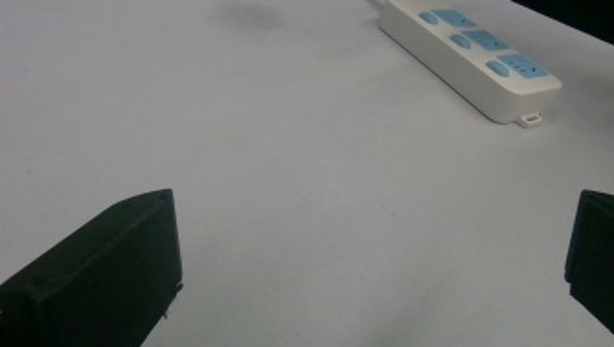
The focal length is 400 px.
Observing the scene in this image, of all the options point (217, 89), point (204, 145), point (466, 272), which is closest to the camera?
point (466, 272)

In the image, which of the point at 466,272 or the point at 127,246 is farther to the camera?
the point at 466,272

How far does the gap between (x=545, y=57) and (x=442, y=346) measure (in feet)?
1.22

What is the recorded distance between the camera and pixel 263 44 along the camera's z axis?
1.053ft

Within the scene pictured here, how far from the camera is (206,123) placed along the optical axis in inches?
9.44

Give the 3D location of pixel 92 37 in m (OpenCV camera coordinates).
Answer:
(-0.147, -0.094, 0.286)

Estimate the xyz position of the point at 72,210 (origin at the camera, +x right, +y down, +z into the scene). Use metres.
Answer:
(-0.103, 0.016, 0.183)

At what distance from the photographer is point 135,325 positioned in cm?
7.1

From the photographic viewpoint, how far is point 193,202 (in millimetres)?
196

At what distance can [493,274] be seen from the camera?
0.19 metres

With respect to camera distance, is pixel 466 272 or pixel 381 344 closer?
pixel 381 344

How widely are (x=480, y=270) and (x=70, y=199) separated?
0.20 meters

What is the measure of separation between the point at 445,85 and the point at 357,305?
0.22 m

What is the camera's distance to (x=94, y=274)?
0.06 meters

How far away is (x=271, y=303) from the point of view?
0.540ft

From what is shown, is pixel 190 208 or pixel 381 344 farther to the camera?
pixel 190 208

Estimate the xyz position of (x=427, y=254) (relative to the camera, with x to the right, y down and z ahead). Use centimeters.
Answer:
(6.0, 4.0, 19.5)

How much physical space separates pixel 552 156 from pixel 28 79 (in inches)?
13.51

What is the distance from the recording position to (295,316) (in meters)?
0.16

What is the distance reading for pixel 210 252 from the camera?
0.583ft

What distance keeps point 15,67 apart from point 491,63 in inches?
12.73

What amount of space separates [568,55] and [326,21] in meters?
0.28

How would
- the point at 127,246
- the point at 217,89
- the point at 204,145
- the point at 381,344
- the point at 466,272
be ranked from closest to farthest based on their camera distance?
the point at 127,246 → the point at 381,344 → the point at 466,272 → the point at 204,145 → the point at 217,89
